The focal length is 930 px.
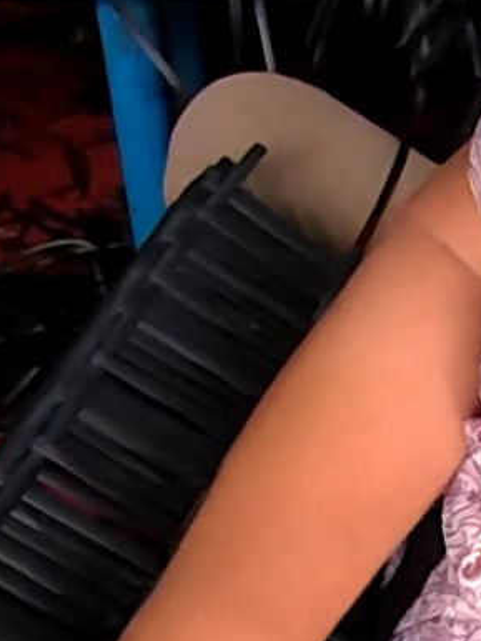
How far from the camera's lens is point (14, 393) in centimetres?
107.6

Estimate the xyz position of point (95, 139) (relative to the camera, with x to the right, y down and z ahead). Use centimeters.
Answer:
(-21.9, -27.3, 144.6)

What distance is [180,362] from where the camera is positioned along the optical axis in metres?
0.454

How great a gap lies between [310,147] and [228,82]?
0.094 metres

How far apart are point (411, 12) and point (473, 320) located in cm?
48.8

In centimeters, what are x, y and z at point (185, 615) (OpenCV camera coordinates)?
(-1.7, 9.0, 28.1)

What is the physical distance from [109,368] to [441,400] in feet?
0.565

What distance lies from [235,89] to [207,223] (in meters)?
0.192

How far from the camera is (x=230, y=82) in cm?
66.8

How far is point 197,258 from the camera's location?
49.0 cm

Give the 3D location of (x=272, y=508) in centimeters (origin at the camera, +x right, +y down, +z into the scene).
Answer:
(1.0, 6.0, 29.5)

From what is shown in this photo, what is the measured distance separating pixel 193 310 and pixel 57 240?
85.9cm

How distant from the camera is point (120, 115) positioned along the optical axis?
0.969 m

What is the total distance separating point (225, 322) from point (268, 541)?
208 millimetres

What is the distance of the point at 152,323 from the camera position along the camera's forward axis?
0.457 meters

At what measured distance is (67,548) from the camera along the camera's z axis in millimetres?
383

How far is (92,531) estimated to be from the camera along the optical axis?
39.1cm

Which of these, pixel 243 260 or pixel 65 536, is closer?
pixel 65 536

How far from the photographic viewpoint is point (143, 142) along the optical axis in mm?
1005
